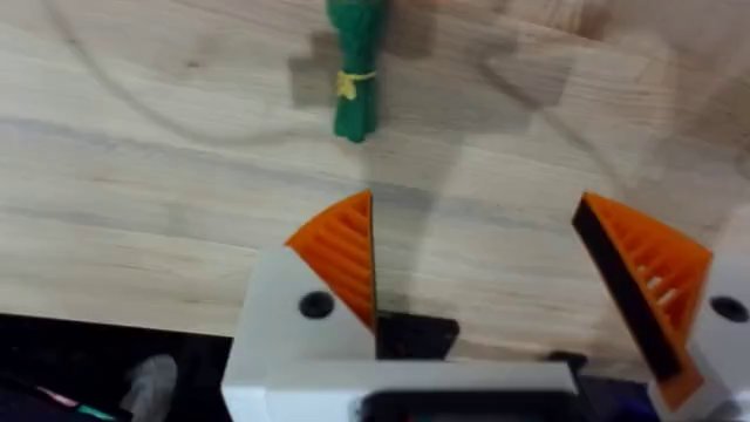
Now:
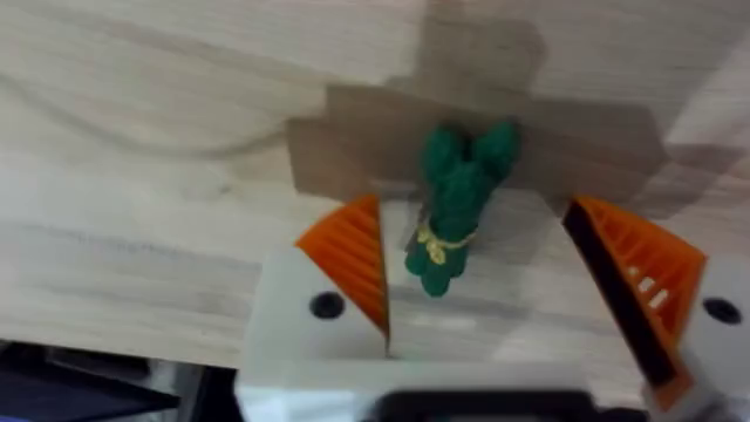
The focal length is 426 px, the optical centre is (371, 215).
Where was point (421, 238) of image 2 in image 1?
[341, 88]
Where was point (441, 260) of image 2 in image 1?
[354, 94]
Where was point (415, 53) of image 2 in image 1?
out of view
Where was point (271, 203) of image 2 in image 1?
[236, 77]
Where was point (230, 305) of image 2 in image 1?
[197, 214]
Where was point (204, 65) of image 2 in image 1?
out of view
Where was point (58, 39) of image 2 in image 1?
out of view
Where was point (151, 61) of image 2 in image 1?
out of view
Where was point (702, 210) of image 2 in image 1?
[515, 61]
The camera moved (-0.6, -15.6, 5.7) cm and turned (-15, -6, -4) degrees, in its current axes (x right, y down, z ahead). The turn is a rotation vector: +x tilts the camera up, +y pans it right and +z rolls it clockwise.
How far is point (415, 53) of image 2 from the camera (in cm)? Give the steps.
Match in image 1: out of view, so can't triangulate
Depth ≈ 12.7 cm
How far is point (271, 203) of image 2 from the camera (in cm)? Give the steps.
Match in image 1: (236, 77)
Lens distortion: small
With the camera's turn undone = (236, 77) rotated by (15, 6, 4) degrees = (284, -64)
Disparity in y = -64 − 203 = -267 px
Pixels from centre = -64 − 215 = -279 px
Depth = (focal length × move down − pixels from centre × move ahead) / disparity = (426 × (-15.6) − (-279) × 5.7) / (-267) = (-6645.6 − (-1590.3)) / (-267) = -5055.3 / (-267) = 18.9 cm
